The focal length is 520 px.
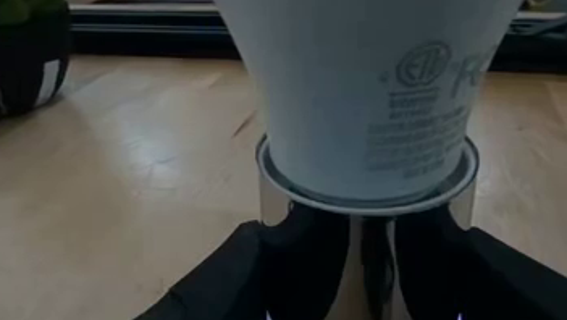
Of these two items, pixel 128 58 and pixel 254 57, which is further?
pixel 128 58

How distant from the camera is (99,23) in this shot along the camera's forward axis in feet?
1.428

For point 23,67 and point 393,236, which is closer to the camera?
point 393,236

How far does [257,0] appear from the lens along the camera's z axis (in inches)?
2.50

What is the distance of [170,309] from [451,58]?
0.162 ft

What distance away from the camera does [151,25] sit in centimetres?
42.3

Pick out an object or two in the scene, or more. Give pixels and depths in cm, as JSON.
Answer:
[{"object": "white lightbulb", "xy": [361, 10], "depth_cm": 5.9}]

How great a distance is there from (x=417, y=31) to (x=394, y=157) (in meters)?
0.020

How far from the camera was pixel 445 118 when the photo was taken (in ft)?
0.238

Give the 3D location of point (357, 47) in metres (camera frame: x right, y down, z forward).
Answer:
(0.009, -0.013, 0.062)

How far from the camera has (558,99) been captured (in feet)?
1.026

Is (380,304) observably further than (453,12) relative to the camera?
Yes

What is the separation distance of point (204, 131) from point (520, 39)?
0.732 feet

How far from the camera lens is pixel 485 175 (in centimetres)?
23.7

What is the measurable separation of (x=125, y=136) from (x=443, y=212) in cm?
23.7

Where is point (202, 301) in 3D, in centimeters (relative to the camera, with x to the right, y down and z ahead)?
(-1.1, 2.0, 7.3)

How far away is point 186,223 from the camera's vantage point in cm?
21.1

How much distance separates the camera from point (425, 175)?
78 mm
